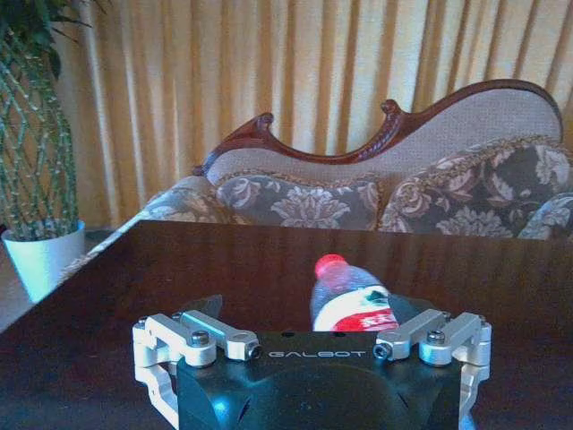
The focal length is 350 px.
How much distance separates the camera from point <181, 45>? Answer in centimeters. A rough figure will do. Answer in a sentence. From the viewpoint of this photo, point <181, 45> is 199 cm away.
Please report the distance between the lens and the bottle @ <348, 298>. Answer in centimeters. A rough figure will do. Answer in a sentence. The distance from the camera to the bottle @ <348, 298> is 26 cm.
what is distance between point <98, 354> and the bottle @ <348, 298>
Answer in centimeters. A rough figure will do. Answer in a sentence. The Euclidean distance from point <98, 354> to the bottle @ <348, 298> measures 20 cm.
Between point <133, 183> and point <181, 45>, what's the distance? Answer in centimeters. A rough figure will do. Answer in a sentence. Measured in 3D, the distance from point <133, 183> to point <181, 45> is 89 cm.
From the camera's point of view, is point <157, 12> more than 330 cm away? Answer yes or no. No.
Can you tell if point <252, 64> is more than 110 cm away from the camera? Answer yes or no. Yes.
